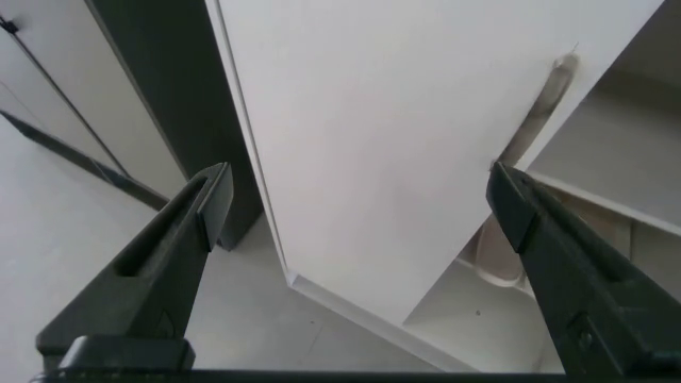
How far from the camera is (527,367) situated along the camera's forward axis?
0.595 metres

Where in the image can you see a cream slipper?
(492,250)

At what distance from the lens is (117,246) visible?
2.890ft

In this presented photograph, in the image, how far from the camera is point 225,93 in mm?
659
